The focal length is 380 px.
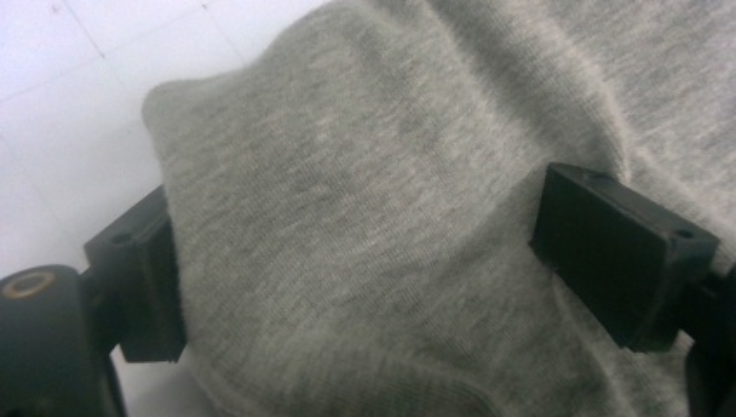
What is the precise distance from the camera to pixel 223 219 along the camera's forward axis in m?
0.07

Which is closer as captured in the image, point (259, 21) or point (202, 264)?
point (202, 264)

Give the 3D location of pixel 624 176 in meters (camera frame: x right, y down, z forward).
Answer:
(0.058, -0.007, 0.085)

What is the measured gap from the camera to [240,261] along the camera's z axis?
0.07 meters

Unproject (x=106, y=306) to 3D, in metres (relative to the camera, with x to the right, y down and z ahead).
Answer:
(-0.043, 0.016, 0.061)

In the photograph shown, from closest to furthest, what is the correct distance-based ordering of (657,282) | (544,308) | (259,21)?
(657,282), (544,308), (259,21)

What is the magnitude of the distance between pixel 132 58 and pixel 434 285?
0.324ft

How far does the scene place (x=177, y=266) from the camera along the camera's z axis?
6.7 cm

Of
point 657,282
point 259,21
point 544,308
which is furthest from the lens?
point 259,21

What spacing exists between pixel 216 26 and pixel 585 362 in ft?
0.41

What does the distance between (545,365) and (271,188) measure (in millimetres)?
68

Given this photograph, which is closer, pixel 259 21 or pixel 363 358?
pixel 363 358

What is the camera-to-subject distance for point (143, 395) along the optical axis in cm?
8.8

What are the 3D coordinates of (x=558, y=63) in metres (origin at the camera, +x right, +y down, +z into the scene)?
(0.043, -0.033, 0.084)

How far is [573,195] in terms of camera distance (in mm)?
78

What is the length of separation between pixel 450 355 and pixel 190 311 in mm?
51

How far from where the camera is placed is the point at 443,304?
0.08 metres

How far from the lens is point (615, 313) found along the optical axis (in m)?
0.07

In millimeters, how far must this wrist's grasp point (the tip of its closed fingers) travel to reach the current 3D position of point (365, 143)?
33

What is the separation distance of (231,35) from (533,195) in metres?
0.09

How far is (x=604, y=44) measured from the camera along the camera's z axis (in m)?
0.09

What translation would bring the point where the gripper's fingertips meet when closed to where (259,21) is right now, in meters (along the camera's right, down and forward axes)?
(-0.036, -0.049, 0.000)

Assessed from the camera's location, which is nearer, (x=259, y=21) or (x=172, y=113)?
(x=172, y=113)

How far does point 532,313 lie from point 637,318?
2.0 centimetres

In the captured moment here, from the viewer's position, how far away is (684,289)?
62mm

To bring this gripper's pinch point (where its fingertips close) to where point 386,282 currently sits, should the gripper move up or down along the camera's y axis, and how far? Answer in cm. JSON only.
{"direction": "down", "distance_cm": 1.9}

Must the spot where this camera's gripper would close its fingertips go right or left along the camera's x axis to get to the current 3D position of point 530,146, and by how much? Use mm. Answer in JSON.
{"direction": "right", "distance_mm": 32}
